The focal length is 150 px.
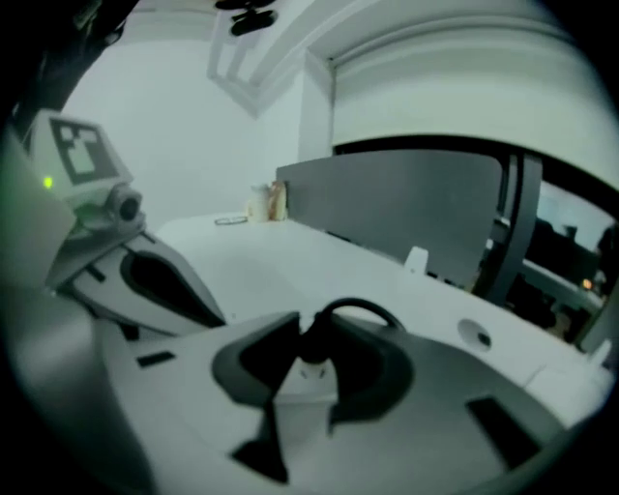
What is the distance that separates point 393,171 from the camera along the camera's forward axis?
27.5 cm

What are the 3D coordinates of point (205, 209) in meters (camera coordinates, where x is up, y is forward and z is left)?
(0.316, 1.096, 0.934)

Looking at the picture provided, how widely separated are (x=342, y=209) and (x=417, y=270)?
0.830 feet

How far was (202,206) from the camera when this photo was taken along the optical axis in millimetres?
1072

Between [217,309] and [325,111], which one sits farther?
[325,111]

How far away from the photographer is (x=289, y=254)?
0.337m

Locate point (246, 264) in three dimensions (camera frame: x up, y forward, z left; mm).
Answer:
(-39, 281, 134)

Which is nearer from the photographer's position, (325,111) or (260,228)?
(260,228)

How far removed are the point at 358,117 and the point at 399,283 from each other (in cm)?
78.2

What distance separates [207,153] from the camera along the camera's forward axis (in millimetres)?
953

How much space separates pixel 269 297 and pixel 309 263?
0.125 meters

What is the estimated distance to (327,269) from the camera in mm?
286

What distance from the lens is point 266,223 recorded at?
1.951 feet

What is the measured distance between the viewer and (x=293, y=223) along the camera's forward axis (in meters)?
0.621

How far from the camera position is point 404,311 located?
0.599 feet

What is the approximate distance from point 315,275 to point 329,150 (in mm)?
797

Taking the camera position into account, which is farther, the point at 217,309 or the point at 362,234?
the point at 362,234
